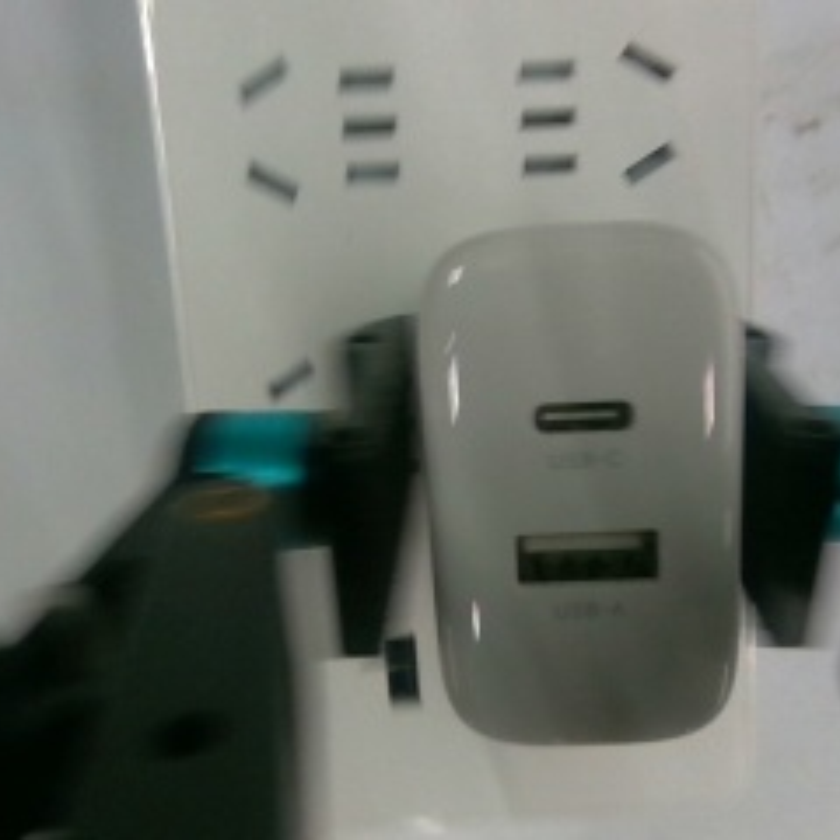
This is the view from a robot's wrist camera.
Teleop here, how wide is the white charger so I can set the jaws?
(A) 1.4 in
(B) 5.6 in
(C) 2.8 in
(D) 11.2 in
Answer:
A
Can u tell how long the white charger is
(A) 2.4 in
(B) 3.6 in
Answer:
A
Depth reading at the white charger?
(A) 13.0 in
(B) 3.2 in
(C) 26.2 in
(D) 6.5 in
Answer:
B
